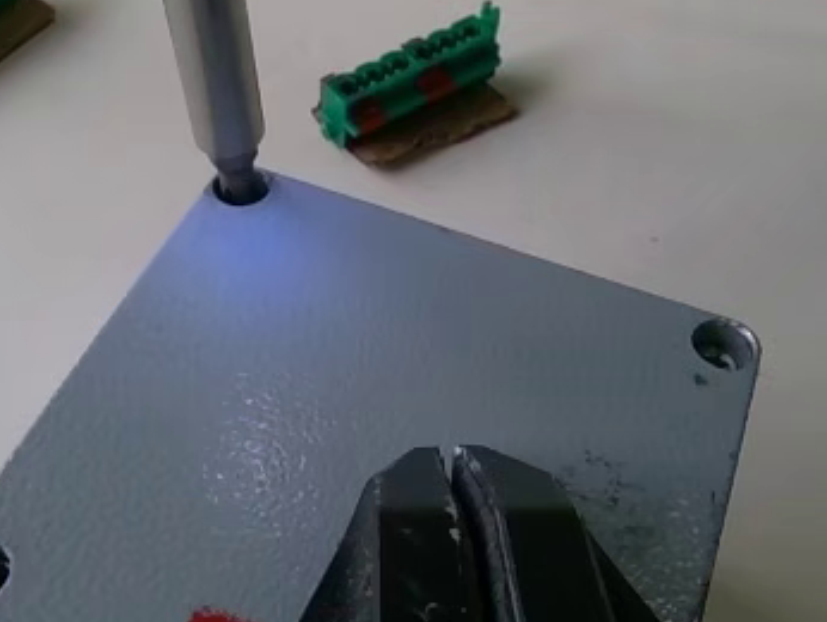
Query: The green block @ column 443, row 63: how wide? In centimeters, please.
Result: 1.4 cm
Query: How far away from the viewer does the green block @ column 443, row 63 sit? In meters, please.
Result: 0.207 m
